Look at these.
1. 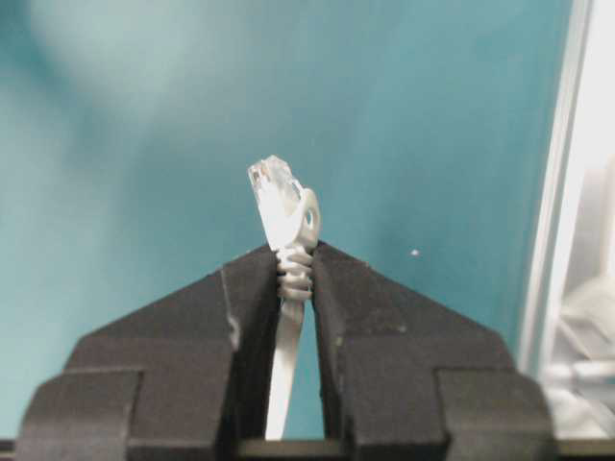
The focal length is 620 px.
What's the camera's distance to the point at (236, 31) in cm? approx. 21.7 cm
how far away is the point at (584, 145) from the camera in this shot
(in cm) approx. 20.7 cm
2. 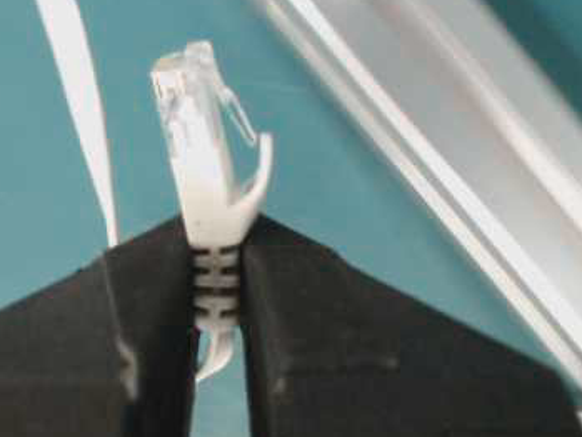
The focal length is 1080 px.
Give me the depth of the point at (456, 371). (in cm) approx. 8.8 cm
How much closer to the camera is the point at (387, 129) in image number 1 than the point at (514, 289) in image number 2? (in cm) 4.2 cm
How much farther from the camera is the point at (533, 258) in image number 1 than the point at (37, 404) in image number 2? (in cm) 12.5 cm
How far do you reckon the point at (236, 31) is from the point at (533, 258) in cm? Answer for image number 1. approx. 12.7 cm
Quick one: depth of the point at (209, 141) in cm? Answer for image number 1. approx. 21.0 cm
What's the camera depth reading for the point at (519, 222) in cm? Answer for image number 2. approx. 23.8 cm
